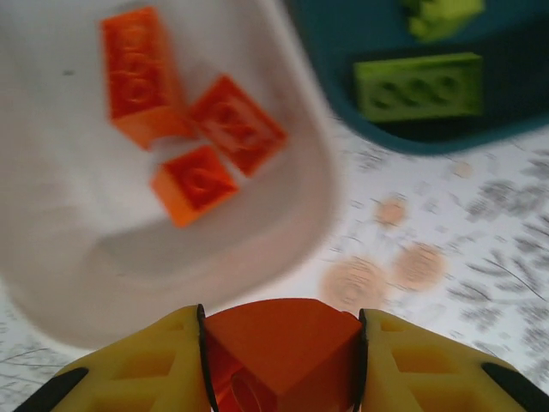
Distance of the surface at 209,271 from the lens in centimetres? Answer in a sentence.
The photo places the surface at 209,271 at a depth of 20.7 centimeters.

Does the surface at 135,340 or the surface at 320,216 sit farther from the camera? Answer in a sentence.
Of the surface at 135,340 and the surface at 320,216, the camera is farther from the surface at 320,216.

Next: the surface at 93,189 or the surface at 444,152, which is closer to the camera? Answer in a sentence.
Out of the surface at 93,189 and the surface at 444,152, closest to the camera is the surface at 444,152.

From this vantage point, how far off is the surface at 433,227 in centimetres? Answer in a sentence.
The distance from the camera to the surface at 433,227 is 20.1 centimeters.

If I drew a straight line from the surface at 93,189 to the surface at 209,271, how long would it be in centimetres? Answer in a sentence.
The distance separating the surface at 93,189 and the surface at 209,271 is roughly 8.7 centimeters.

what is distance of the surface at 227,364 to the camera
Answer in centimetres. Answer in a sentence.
In this image, the depth of the surface at 227,364 is roughly 7.5 centimeters.

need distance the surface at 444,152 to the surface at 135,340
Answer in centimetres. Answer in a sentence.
In the real scene, the surface at 444,152 and the surface at 135,340 are separated by 12.6 centimeters, point to point.

